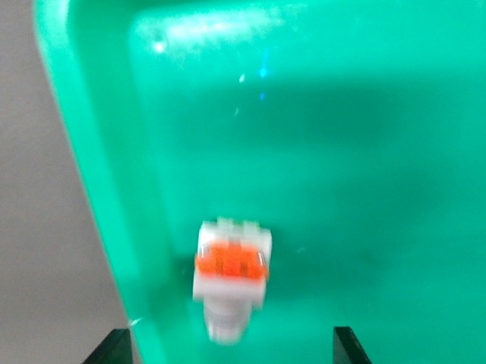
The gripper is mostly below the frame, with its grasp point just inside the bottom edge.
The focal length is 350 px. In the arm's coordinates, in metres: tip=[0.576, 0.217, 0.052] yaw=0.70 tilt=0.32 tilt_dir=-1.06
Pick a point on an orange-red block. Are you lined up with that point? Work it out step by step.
Orange-red block: at (230, 270)
Where the gripper would land: (239, 314)
Gap right in the picture ≈ -0.003 m
Gap up in the picture ≈ 0.029 m
Picture right, in the arm's axes = (cos(yaw), sin(yaw)) = (cos(0.70), sin(0.70)) = (0.765, 0.644)
Picture up, in the arm's axes = (-sin(yaw), cos(yaw)) = (-0.644, 0.765)
Move = gap right × picture right + gap up × picture up = -0.003 × (0.765, 0.644) + 0.029 × (-0.644, 0.765) = (-0.021, 0.020) m
Goal = tip + move = (0.576, 0.217) + (-0.021, 0.020) = (0.555, 0.237) m
Distance to move = √((-0.021)² + 0.020²) = 0.029 m
Lined up (within 0.02 m)? 0.029 ≥ 0.02, so no
